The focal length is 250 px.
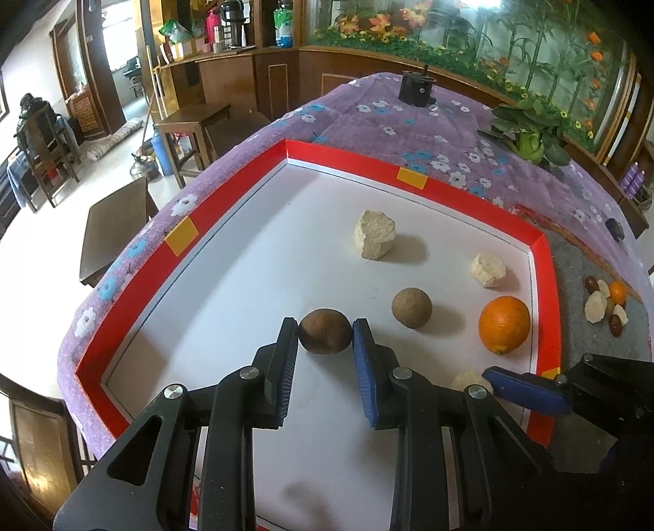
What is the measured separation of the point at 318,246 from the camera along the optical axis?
6.88 inches

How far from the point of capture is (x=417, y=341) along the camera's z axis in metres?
0.136

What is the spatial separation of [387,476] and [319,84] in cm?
152.4

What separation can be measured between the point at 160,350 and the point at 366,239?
0.149 metres

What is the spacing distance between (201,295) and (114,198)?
831 millimetres

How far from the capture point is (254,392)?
7.3 cm

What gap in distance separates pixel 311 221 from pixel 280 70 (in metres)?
1.380

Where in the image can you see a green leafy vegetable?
[527, 133]

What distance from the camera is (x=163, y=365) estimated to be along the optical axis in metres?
0.121

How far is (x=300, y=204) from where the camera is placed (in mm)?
200

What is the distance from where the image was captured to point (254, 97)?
1.153 meters

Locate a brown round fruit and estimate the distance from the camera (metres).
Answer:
[325, 336], 0.114 metres

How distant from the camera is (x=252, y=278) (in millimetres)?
159

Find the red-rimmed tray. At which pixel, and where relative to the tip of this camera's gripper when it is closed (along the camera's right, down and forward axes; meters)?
(339, 155), offset (0.014, -0.135, 0.081)

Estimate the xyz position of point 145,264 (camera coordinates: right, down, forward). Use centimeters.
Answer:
(-11.6, -0.2, 13.3)

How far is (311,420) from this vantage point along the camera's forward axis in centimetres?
11.1

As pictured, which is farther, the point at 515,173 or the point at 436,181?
the point at 515,173

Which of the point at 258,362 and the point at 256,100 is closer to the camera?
the point at 258,362

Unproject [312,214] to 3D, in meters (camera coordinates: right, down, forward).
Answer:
(-0.009, -0.041, 0.193)

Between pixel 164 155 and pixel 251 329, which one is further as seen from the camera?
pixel 164 155
